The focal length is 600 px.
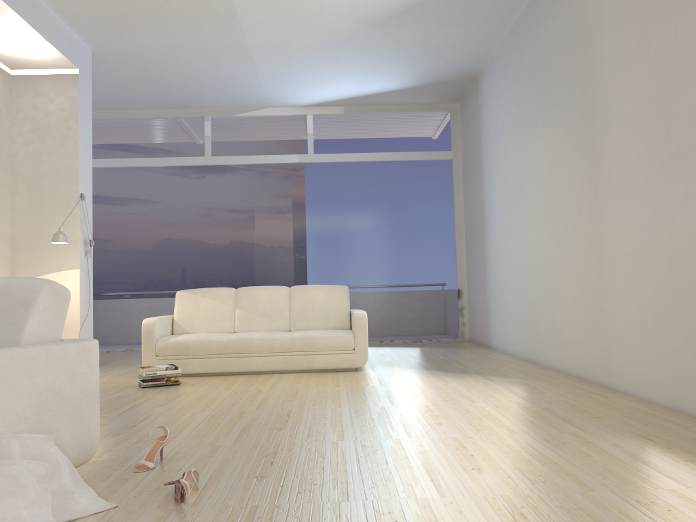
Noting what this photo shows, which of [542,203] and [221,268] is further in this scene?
[221,268]

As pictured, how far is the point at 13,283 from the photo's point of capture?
8.28 ft

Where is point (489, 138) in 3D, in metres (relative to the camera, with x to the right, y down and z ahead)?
(1.76, -1.53, 7.52)

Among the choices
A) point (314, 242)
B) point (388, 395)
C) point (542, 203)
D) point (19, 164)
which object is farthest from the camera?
point (314, 242)

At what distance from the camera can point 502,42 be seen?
683cm

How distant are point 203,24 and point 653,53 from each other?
440cm

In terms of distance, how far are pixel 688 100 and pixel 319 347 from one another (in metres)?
3.67

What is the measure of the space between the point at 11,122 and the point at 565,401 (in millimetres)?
6050

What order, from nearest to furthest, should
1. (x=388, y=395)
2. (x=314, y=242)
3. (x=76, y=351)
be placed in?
(x=76, y=351) < (x=388, y=395) < (x=314, y=242)

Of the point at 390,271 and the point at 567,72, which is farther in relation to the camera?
the point at 390,271

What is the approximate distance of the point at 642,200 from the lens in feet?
12.7

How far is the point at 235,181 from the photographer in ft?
49.3

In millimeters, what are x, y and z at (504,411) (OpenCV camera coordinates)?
(954, 917, 3671)

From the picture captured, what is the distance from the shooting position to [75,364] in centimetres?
244

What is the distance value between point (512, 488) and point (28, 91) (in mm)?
6366

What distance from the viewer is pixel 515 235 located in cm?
655

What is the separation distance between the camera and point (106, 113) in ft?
29.6

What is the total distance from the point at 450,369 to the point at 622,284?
202 centimetres

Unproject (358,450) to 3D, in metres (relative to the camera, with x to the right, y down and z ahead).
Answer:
(0.05, 0.90, 2.86)

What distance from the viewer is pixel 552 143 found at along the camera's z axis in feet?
17.7

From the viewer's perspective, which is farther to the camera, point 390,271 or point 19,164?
point 390,271

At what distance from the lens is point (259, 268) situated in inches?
353

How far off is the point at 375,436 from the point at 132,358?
18.0 ft
